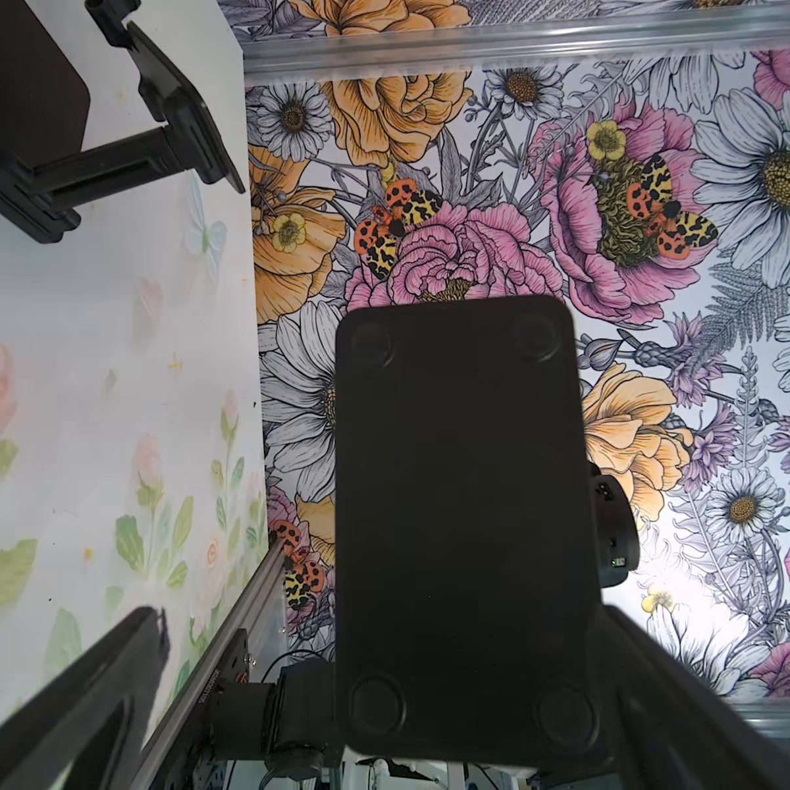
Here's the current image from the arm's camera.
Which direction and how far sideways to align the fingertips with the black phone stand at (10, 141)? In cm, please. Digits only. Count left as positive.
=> 20.3
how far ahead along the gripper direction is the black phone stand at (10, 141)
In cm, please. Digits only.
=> 21.0
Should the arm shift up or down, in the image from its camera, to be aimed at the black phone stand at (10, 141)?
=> up
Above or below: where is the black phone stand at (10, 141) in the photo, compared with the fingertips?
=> above
